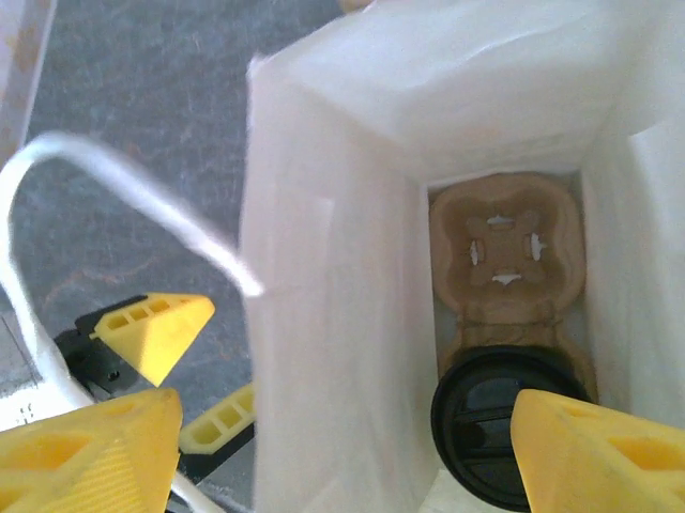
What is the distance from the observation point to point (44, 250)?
50.5cm

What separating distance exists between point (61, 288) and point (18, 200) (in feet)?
0.45

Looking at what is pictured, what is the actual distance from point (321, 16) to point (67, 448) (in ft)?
1.42

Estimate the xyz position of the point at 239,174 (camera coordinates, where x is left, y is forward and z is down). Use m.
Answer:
(0.110, 0.428, -0.080)

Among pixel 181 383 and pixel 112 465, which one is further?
pixel 181 383

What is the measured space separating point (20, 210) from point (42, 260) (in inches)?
2.99

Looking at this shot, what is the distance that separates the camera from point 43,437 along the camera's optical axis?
0.07 metres

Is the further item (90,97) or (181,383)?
(90,97)

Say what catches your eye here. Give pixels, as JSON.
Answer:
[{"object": "brown moulded-pulp cup carrier", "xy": [503, 251]}, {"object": "takeout coffee", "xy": [487, 417]}]

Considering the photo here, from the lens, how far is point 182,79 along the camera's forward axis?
1.500ft

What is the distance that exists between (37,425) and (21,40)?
27.75 inches

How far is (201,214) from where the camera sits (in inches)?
17.28

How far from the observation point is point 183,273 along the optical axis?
1.448 feet

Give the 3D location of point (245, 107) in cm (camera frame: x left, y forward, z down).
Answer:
(10.5, 43.1, -15.1)

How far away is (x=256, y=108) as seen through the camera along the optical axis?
0.14 m

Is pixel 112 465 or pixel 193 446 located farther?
pixel 193 446

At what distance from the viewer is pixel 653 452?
70 mm

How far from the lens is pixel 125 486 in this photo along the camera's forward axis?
72 millimetres
